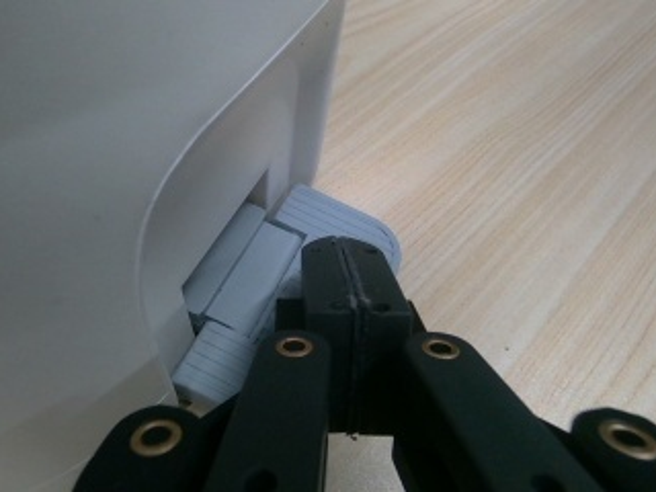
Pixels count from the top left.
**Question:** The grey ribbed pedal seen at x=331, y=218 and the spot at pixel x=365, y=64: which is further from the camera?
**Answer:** the spot at pixel x=365, y=64

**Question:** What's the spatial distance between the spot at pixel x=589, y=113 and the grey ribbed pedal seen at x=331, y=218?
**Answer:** 14.4 cm

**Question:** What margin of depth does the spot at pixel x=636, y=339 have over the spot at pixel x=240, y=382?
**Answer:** 4.8 cm

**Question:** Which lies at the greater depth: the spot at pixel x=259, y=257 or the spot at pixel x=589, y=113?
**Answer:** the spot at pixel x=589, y=113

